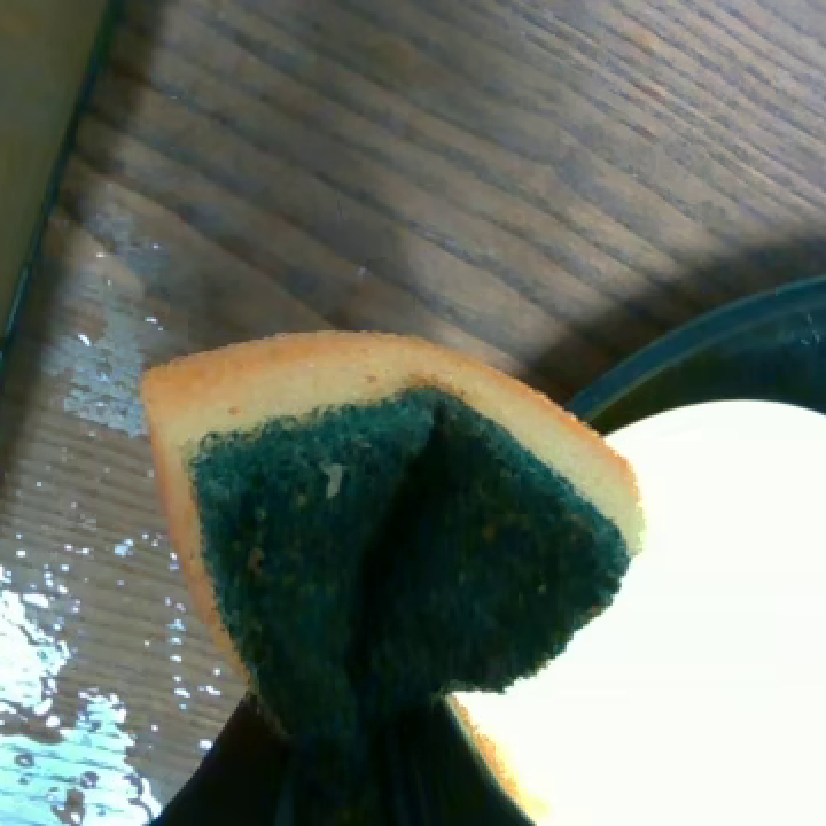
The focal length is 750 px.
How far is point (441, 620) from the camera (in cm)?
7.7
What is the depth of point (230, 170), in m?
0.18
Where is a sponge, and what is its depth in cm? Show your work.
Location: (404, 508)
Edge pixels: (285, 337), (505, 684)
Span in pixels = sqrt((505 - 285)^2 + (684 - 337)^2) = 411 px
Physical span ≈ 4.4 cm
Distance from the camera = focal length * physical span / span in pixels = 750 * 4.4 / 411 = 8.0 cm
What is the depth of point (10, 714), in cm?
18.5
